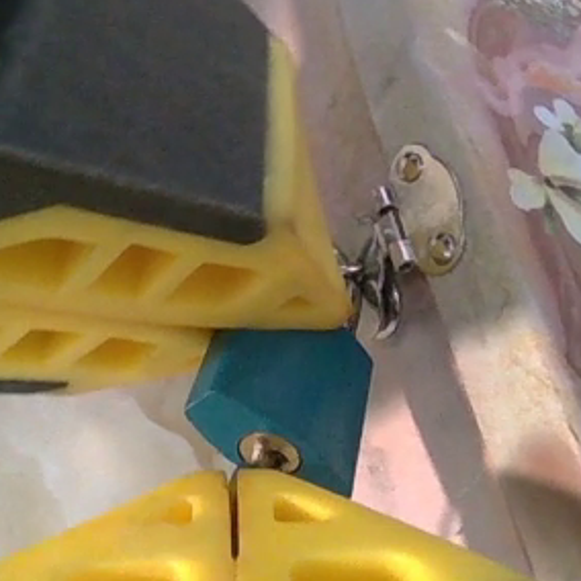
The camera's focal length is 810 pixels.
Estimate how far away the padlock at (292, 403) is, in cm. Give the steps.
Actual size ≈ 2.4 cm
Endpoints: (193, 387), (363, 415)
Apparent size = √((363 - 193)² + (415 - 387)²) = 172 px
Depth = focal length × actual size / apparent size = 810 × 2.4 / 172 = 11.3 cm
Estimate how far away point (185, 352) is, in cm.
11.2
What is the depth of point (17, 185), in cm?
6.9
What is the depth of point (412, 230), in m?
0.130
